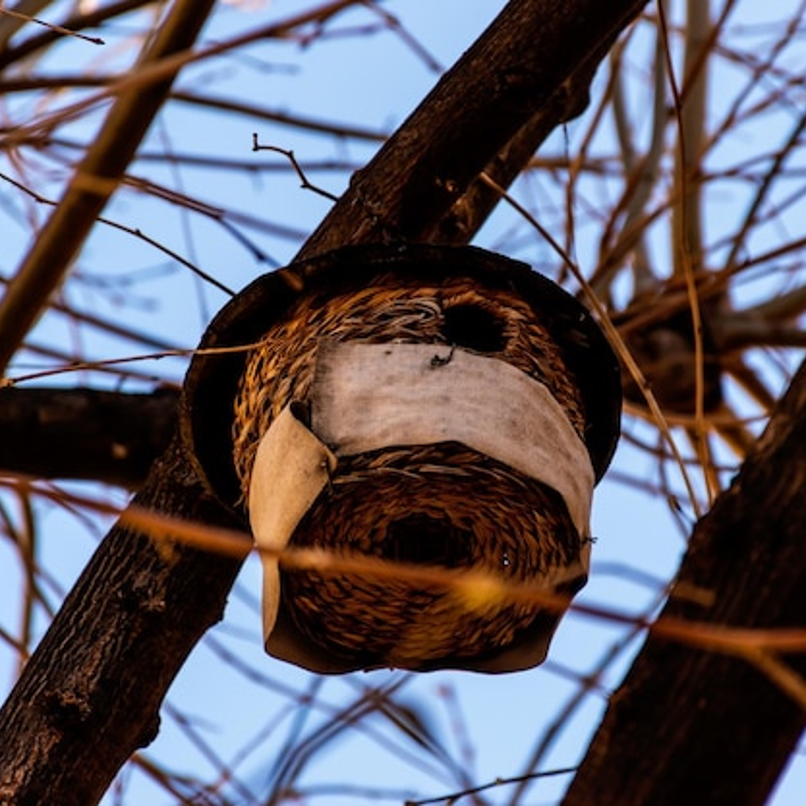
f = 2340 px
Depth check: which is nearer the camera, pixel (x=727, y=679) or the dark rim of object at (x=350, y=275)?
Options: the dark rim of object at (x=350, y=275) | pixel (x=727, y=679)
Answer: pixel (x=727, y=679)
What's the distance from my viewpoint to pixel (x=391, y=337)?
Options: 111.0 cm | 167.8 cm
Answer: 111.0 cm
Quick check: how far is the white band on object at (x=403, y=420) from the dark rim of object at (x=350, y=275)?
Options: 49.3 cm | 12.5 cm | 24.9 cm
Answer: 12.5 cm
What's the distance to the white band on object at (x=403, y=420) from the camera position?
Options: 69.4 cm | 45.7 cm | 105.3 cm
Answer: 105.3 cm
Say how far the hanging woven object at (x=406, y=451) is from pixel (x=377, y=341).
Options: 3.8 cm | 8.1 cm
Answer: 8.1 cm
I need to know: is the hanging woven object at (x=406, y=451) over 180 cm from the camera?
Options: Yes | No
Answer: No
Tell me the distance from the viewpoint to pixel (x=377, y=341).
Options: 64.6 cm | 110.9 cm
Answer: 110.9 cm
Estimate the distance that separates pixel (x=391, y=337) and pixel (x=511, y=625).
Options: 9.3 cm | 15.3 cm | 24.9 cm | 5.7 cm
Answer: 15.3 cm
